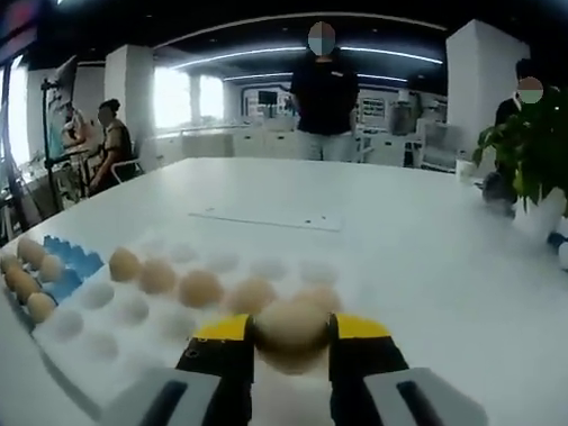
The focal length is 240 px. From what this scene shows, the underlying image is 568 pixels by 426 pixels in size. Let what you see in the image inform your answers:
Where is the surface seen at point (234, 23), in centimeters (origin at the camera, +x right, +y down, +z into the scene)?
(-86.8, -318.3, 297.3)

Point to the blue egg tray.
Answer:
(72, 262)

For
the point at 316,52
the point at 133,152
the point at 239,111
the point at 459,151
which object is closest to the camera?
the point at 316,52

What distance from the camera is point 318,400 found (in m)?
0.113

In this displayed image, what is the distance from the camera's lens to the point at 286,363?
95 mm

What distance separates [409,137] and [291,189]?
2.524m

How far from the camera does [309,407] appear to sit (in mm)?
109

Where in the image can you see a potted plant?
(547, 152)

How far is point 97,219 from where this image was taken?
1.364 ft

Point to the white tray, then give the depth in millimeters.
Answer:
(108, 316), 160 millimeters

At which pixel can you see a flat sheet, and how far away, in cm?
(266, 219), 42.4 cm

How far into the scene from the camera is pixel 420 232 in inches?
14.41

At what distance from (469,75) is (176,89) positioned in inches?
232.31

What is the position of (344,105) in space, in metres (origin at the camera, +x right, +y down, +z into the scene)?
(0.392, -0.701, 1.390)

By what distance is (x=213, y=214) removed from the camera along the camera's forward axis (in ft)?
1.480

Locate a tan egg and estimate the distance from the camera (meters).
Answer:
(290,318), 0.106 meters

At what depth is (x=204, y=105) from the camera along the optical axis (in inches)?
213.88

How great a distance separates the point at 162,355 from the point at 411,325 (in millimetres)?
217

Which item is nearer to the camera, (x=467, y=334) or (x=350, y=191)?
(x=467, y=334)

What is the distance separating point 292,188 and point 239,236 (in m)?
0.271

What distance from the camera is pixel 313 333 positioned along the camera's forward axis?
9.9 cm

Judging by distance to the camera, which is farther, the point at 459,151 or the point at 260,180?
the point at 459,151
